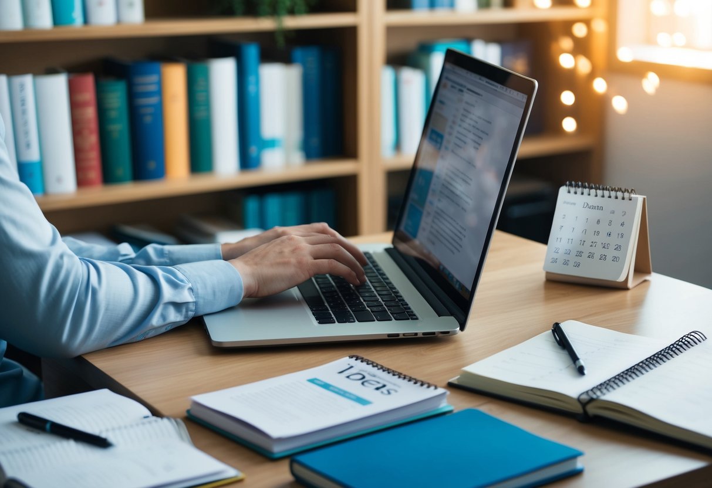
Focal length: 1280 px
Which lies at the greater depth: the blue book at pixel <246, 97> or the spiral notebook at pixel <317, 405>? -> That would be the blue book.
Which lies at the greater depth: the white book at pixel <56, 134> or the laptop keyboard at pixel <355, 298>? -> That would be the white book.
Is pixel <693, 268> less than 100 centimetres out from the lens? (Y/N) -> N
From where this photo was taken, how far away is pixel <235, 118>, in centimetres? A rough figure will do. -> 238 centimetres.
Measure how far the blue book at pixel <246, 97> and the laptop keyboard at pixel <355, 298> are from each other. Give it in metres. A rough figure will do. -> They're about 1.00 metres apart.
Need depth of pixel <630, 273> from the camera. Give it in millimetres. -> Roughly 1521 millimetres.
